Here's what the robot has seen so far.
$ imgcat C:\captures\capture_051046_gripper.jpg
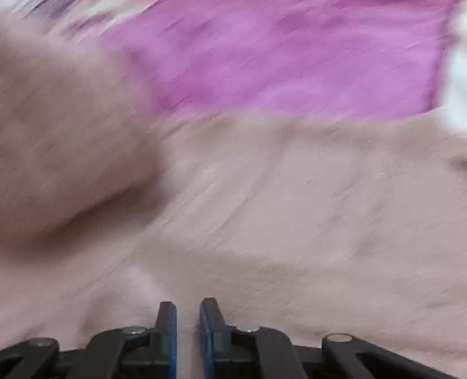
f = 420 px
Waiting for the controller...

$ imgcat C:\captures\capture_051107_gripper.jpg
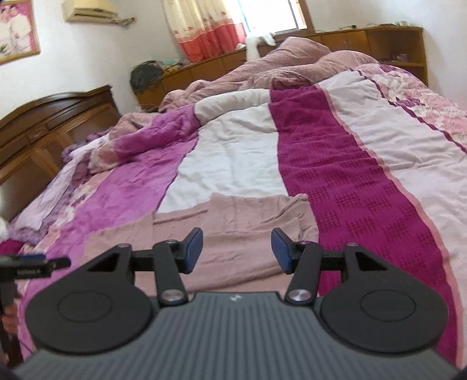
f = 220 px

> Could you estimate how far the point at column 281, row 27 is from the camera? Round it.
224 centimetres
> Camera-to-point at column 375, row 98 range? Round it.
53 centimetres
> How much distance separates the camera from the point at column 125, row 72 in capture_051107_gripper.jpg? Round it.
221 centimetres
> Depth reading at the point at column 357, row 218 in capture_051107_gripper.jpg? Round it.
27 centimetres
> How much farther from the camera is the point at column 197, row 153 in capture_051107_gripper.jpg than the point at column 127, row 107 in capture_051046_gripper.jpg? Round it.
45 centimetres
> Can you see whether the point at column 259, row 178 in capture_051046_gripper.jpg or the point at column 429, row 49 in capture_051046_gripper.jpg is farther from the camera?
the point at column 429, row 49 in capture_051046_gripper.jpg
